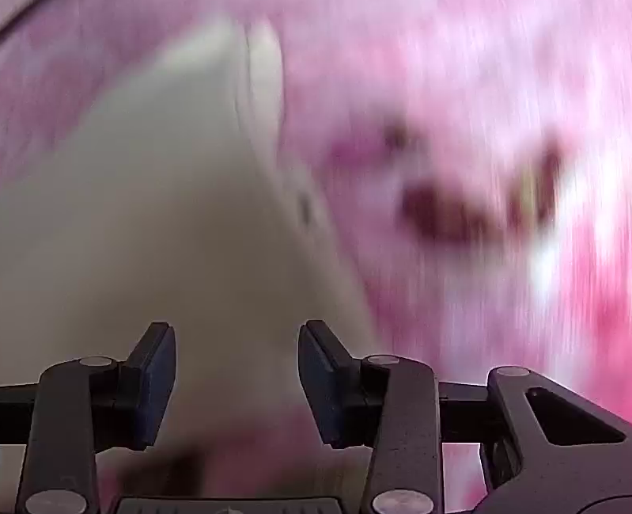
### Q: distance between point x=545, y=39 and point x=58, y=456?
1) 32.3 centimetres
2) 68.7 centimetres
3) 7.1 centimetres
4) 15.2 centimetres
1

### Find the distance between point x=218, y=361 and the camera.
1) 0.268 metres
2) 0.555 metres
1

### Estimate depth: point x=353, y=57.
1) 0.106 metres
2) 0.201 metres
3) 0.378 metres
3

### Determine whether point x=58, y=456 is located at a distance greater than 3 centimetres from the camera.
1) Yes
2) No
1

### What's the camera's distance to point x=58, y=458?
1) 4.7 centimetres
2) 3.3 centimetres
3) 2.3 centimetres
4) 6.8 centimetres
4

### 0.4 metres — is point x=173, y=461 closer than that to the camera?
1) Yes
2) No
1

